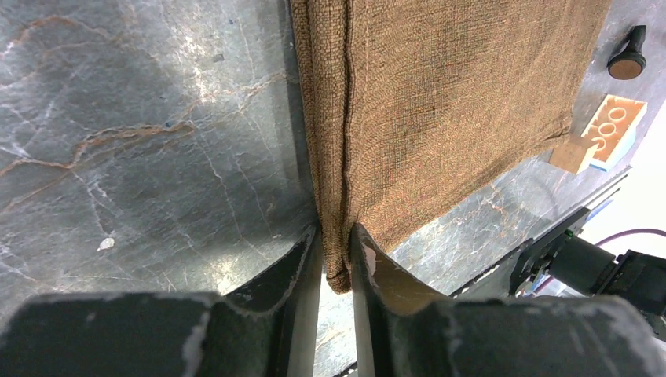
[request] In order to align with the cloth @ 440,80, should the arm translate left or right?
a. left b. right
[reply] b
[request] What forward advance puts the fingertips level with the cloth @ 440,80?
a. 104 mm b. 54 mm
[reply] b
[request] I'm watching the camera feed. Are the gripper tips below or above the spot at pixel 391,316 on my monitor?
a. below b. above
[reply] b
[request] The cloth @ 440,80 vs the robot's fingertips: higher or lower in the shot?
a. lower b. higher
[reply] b
